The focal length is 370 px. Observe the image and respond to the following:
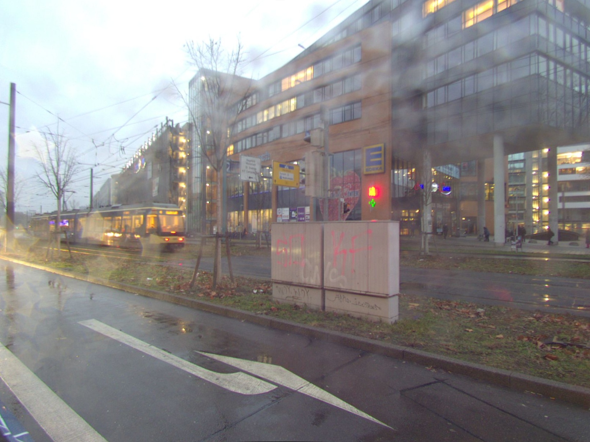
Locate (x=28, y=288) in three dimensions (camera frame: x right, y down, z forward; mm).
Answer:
(-6513, 1602, 8782)

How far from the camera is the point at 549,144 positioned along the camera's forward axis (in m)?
37.7

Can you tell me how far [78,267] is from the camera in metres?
13.0

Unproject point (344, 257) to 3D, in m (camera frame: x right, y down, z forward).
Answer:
(0.76, 0.55, 5.73)

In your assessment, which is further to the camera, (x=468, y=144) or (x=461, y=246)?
(x=468, y=144)

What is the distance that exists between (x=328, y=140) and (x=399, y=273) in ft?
16.1

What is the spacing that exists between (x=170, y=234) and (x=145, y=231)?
6.15 feet

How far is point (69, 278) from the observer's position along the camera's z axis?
414 inches

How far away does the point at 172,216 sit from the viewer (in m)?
24.4

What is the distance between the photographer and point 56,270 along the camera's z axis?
11680 millimetres

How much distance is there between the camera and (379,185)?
39650 millimetres

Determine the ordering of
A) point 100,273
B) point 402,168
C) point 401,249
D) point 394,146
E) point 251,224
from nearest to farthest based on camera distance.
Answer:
point 401,249 → point 100,273 → point 394,146 → point 402,168 → point 251,224

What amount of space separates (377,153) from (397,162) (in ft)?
19.8

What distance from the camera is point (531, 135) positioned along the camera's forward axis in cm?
3432

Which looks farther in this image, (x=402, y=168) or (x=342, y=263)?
(x=402, y=168)

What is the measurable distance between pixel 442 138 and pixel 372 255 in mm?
35608

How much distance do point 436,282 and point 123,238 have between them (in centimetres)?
2324

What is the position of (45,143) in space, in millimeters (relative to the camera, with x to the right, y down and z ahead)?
(-10616, -3220, 15253)

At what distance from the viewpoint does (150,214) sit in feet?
79.3

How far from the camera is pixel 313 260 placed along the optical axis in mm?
6113

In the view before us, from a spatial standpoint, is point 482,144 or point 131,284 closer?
point 131,284

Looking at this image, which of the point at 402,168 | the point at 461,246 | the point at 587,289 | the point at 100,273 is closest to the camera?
the point at 587,289

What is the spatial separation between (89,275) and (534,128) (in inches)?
1379
